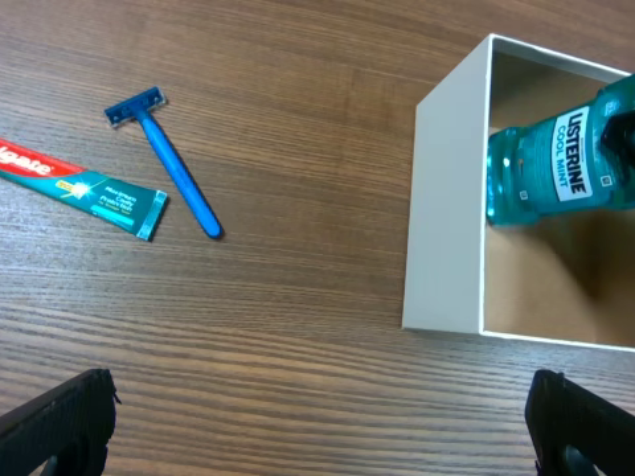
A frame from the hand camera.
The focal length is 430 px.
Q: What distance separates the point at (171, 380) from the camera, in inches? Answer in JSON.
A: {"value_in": 11.1}
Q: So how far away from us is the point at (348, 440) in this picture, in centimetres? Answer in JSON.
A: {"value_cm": 30.1}
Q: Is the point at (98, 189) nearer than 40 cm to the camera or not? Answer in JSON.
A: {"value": true}
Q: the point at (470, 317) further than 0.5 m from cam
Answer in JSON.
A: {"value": false}
